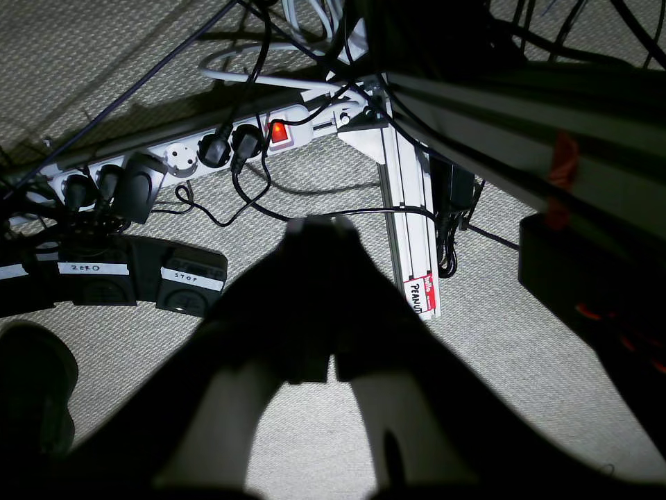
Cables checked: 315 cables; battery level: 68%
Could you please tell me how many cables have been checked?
315 cables
whats closer to the camera the dark shoe at pixel column 31, row 389 or the white power strip at pixel column 177, row 157
Use a full sentence.
Looking at the dark shoe at pixel column 31, row 389 and the white power strip at pixel column 177, row 157, what sits nearer the lens is the white power strip.
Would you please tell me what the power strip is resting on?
The power strip is resting on the grey carpeted floor.
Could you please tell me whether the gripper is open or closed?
It appears to be closed.
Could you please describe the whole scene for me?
The view shows a grey carpeted floor with a power strip, many tangled cables and a metal post. On the left there are dark pedal-like units with handwritten labels and a dark shoe. A large dark shape, probably part of the gripper, fills the lower middle of the picture.
